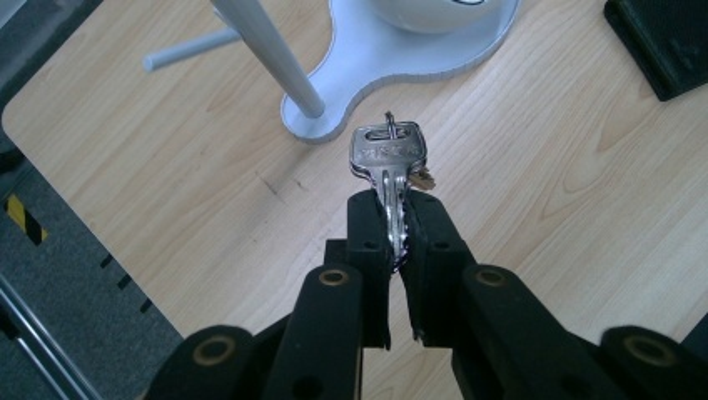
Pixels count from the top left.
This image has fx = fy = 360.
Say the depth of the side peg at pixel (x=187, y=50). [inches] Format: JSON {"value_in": 6.9}
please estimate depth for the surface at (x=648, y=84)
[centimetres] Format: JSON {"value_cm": 29.0}
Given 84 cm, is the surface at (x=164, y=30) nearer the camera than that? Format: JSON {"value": true}
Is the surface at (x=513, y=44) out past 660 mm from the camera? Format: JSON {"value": false}
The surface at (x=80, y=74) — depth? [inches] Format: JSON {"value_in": 14.6}
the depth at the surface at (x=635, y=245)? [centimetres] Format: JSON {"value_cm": 27.4}
